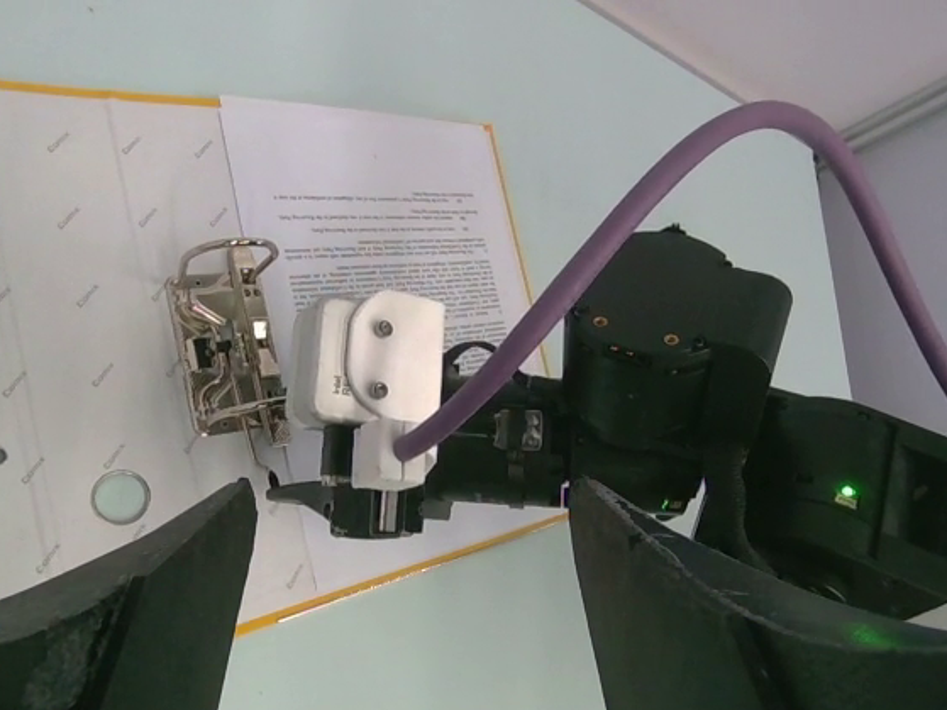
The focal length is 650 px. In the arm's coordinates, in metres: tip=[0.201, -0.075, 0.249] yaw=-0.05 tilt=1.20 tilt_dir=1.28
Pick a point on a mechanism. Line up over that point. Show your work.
Mechanism: at (222, 346)
Spot straight below the gripper: (181, 542)
Offset right in the image ≈ 0.013 m
Offset up in the image ≈ 0.112 m
Image right, in the arm's axes = (cos(yaw), sin(yaw)) = (cos(-0.05), sin(-0.05)) = (0.999, -0.050)
Image up, in the arm's axes = (-sin(yaw), cos(yaw)) = (0.050, 0.999)
Move = offset right × image right + offset up × image up = 0.013 × (0.999, -0.050) + 0.112 × (0.050, 0.999) = (0.019, 0.111) m
Goal = tip + move = (0.201, -0.075) + (0.019, 0.111) = (0.220, 0.036) m
Distance to move = √(0.019² + 0.111²) = 0.113 m
Lined up already (within 0.02 m)? 0.113 ≥ 0.02, so no
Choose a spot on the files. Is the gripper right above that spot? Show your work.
Files: at (378, 204)
Spot straight below the gripper: (181, 542)
Offset right in the image ≈ 0.114 m
Offset up in the image ≈ 0.236 m
Image right, in the arm's axes = (cos(yaw), sin(yaw)) = (cos(-0.05), sin(-0.05)) = (0.999, -0.050)
Image up, in the arm's axes = (-sin(yaw), cos(yaw)) = (0.050, 0.999)
Move = offset right × image right + offset up × image up = 0.114 × (0.999, -0.050) + 0.236 × (0.050, 0.999) = (0.126, 0.230) m
Goal = tip + move = (0.201, -0.075) + (0.126, 0.230) = (0.327, 0.155) m
Distance to move = √(0.126² + 0.230²) = 0.262 m
Lined up (within 0.02 m)? 0.262 ≥ 0.02, so no
